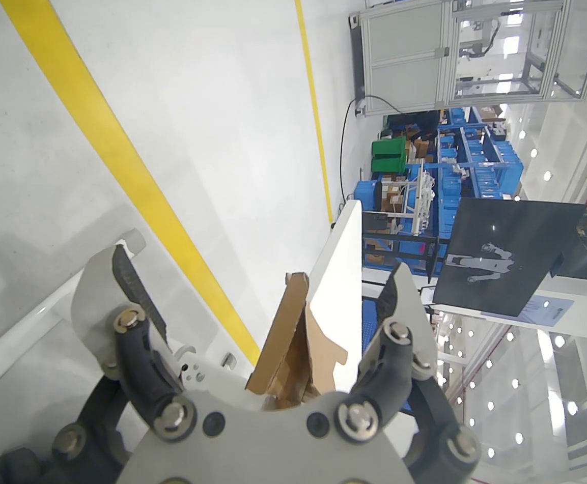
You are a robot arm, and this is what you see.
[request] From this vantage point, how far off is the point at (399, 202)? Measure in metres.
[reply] About 3.62 m.
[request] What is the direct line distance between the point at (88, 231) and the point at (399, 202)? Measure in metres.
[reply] About 3.71 m.
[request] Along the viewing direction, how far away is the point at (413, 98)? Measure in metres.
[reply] That's 2.71 m.
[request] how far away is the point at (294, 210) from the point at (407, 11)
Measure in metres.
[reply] Close to 2.21 m.
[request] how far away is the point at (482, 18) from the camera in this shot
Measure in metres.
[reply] About 2.10 m.
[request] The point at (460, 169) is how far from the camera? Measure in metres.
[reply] 3.97 m, roughly.
